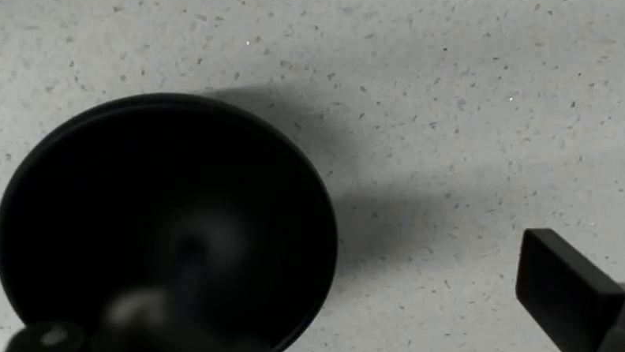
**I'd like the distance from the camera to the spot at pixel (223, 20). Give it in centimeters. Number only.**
23.2

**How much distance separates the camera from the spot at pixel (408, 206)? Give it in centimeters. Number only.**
28.4

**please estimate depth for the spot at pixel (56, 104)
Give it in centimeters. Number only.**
23.3

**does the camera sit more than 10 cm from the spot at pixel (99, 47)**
Yes.

